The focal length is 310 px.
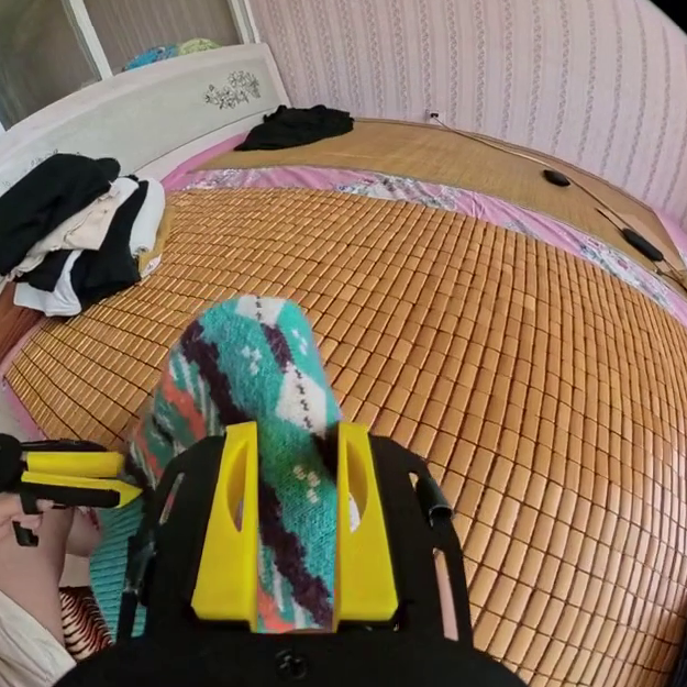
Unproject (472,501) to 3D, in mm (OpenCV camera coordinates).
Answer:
(146, 160, 291)

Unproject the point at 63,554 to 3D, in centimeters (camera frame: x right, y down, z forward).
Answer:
(-42.2, 29.1, 25.7)

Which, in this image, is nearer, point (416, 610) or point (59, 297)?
point (416, 610)

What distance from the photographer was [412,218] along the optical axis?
68.9 cm

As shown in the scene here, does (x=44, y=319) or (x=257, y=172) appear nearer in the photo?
(x=44, y=319)

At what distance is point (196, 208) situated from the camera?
0.836 metres

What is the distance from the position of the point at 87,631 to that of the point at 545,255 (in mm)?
1049

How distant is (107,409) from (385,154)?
1.135 m

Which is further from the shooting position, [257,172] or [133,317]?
[257,172]

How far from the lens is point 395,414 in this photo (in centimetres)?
36.4

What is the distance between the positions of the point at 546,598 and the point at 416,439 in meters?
0.238

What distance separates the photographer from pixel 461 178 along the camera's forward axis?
87.5 cm

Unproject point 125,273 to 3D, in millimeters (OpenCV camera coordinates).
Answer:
(-446, -176, 554)

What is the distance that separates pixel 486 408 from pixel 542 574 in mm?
209

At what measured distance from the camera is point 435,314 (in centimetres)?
47.9

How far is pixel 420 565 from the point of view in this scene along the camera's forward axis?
59 millimetres

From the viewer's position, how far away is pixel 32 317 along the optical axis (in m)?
0.511

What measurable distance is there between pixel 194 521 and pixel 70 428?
1.667 feet

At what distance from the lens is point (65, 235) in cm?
44.0

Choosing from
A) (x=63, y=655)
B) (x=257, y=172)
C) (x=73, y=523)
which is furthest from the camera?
(x=257, y=172)

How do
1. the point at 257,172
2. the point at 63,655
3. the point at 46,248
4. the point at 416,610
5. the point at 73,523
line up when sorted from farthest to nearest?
the point at 257,172 → the point at 46,248 → the point at 73,523 → the point at 63,655 → the point at 416,610

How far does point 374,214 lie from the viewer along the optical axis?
703mm

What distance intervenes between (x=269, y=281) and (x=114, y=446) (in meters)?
0.374
